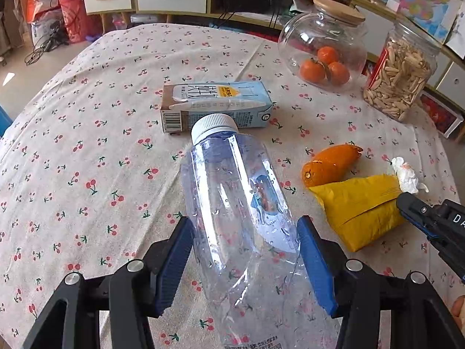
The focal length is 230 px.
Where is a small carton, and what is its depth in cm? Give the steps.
Pixel: (246, 101)
Opposite edges: (160, 109), (272, 103)
Apparent size = √((272 - 160)² + (109 - 103)²) = 112 px
True size ≈ 11.7 cm
Depth = focal length × true size / apparent size = 230 × 11.7 / 112 = 24.0 cm
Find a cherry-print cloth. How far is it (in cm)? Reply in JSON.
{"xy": [78, 186], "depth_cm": 19.1}
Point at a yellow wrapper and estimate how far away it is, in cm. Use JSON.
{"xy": [361, 210], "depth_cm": 18.6}
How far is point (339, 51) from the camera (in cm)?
28.7
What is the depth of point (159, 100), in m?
0.270
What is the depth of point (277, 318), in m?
0.087
